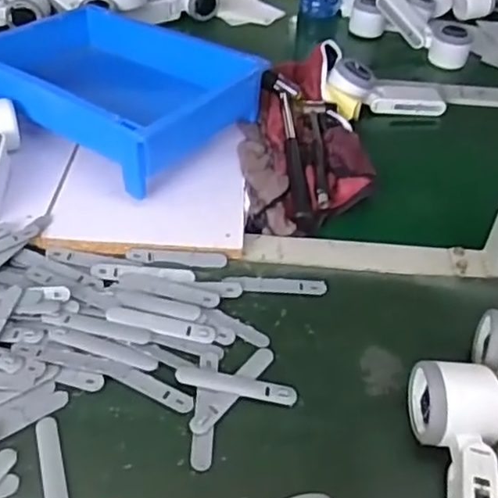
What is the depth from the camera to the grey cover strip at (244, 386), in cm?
48.6
